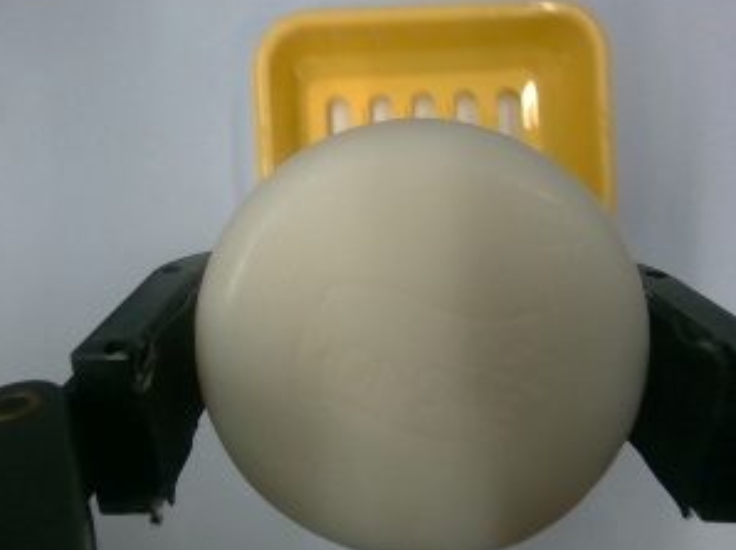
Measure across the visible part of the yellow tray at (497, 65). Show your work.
Physical size ≈ 12.6 cm
Edge pixels: (258, 104), (608, 104)
Apparent size = 608 - 258 = 350 px
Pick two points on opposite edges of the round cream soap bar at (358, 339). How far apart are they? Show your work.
Physical size ≈ 6.4 cm
Edge pixels: (198, 339), (645, 339)
Apparent size = 645 - 198 = 447 px
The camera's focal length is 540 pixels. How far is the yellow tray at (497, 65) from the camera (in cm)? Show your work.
Depth = focal length * physical size / apparent size = 540 * 12.6 / 350 = 19.4 cm
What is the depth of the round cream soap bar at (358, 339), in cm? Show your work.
Depth = focal length * physical size / apparent size = 540 * 6.4 / 447 = 7.7 cm
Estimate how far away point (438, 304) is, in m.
0.072
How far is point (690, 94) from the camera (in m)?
0.227
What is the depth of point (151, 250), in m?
0.227
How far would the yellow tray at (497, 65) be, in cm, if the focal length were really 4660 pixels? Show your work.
Depth = focal length * physical size / apparent size = 4660 * 12.6 / 350 = 167.8 cm
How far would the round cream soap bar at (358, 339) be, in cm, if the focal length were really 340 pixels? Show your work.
Depth = focal length * physical size / apparent size = 340 * 6.4 / 447 = 4.9 cm
